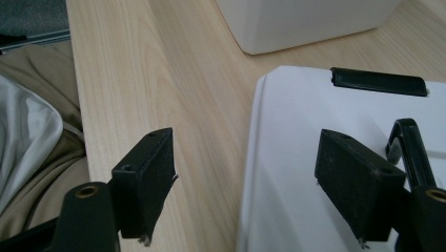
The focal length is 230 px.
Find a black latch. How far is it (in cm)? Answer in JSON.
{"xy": [378, 81], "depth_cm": 16.7}
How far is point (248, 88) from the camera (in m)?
0.201
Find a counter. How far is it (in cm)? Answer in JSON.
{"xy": [158, 79], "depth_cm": 20.4}
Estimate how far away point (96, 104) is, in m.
0.191
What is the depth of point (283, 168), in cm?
13.9
